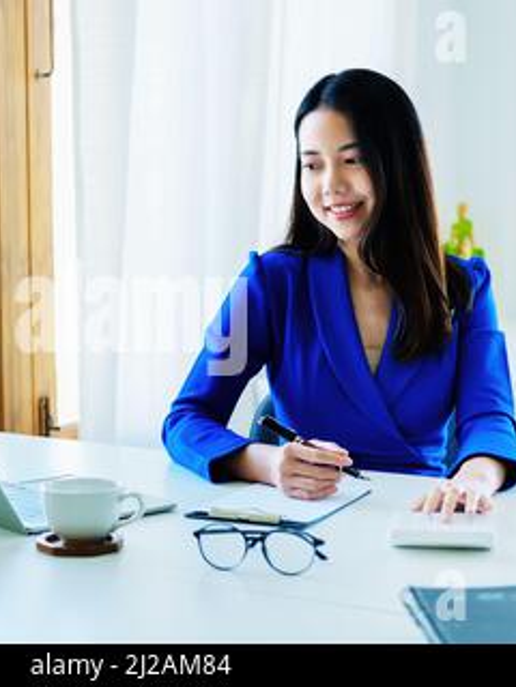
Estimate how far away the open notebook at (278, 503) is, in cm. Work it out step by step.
Edges: (186, 512), (363, 499)
Real size ~ 21.7 cm
Size in the image = sqrt((363 - 186)**2 + (512 - 499)**2) = 177 px
Focal length ~ 1110 px
Depth = focal length * real size / size in the image = 1110 * 21.7 / 177 = 136.1 cm
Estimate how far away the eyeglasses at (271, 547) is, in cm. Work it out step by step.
Edges: (196, 546), (326, 554)
Real size ~ 13.7 cm
Size in the image = sqrt((326 - 196)**2 + (554 - 546)**2) = 130 px
Depth = focal length * real size / size in the image = 1110 * 13.7 / 130 = 117.0 cm
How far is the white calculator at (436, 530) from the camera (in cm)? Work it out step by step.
Edges: (389, 532), (494, 534)
Real size ~ 11.2 cm
Size in the image = sqrt((494 - 389)**2 + (534 - 532)**2) = 105 px
Depth = focal length * real size / size in the image = 1110 * 11.2 / 105 = 118.4 cm
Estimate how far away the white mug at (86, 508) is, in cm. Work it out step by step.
Edges: (42, 503), (143, 503)
Real size ~ 10.7 cm
Size in the image = 143 - 42 = 101 px
Depth = focal length * real size / size in the image = 1110 * 10.7 / 101 = 117.6 cm
